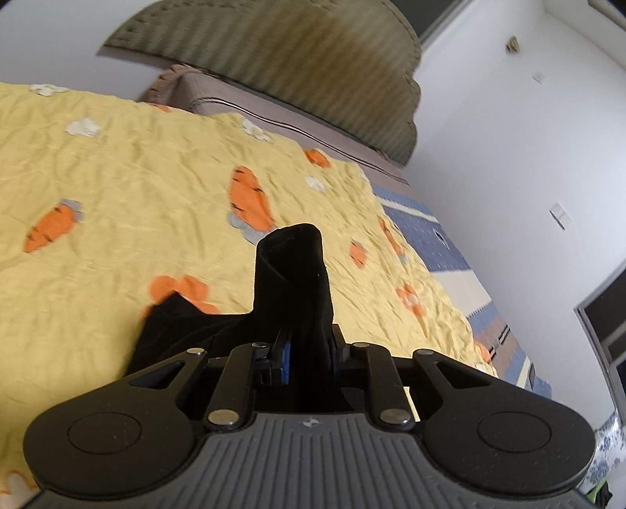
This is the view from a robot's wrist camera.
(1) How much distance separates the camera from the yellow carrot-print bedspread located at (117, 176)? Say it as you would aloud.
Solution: Thirty-five centimetres
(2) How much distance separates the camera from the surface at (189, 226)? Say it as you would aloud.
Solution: Thirty-nine centimetres
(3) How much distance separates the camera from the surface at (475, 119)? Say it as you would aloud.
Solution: One hundred seventy-five centimetres
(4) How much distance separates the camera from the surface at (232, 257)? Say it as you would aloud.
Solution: Forty-one centimetres
